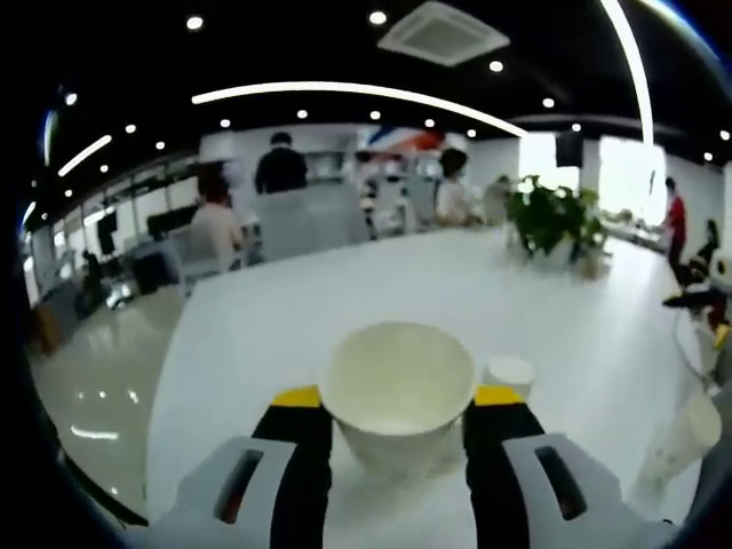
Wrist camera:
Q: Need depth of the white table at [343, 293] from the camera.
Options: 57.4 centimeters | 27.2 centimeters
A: 57.4 centimeters
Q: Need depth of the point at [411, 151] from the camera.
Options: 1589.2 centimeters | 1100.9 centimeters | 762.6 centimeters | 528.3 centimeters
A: 528.3 centimeters
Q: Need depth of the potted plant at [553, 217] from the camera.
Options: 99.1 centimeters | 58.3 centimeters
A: 58.3 centimeters
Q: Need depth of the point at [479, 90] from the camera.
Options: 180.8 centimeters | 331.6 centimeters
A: 331.6 centimeters
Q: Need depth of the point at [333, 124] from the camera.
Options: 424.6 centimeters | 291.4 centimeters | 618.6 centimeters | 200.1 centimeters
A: 424.6 centimeters
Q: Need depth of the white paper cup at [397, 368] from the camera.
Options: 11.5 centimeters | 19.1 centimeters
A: 11.5 centimeters
